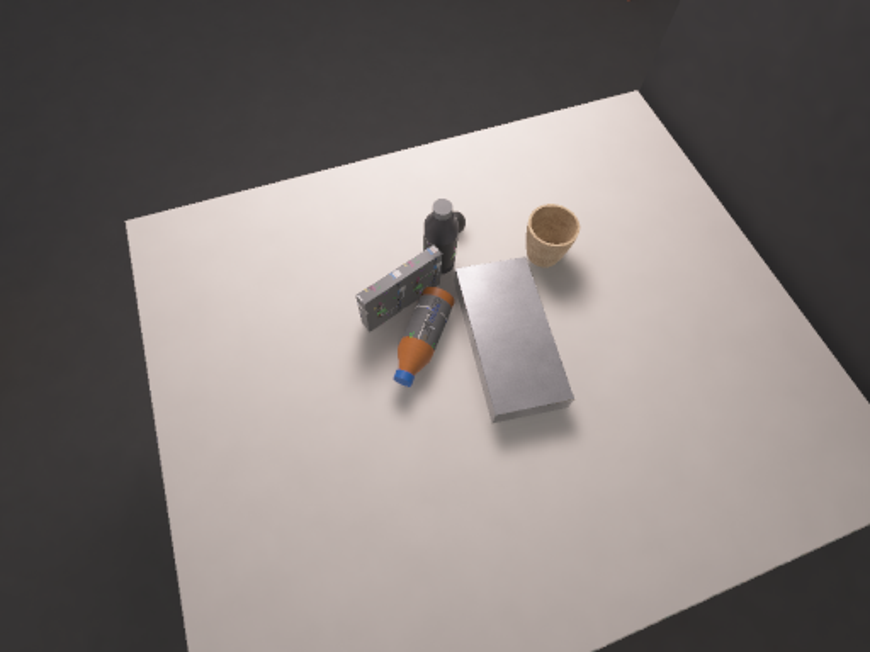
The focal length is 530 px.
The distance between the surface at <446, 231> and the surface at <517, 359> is 8.7 in.
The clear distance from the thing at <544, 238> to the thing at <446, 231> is 4.5 in.
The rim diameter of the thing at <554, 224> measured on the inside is 3.0 in.
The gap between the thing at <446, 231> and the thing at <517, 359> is 0.8 in.
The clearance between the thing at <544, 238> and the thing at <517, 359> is 0.6 in.
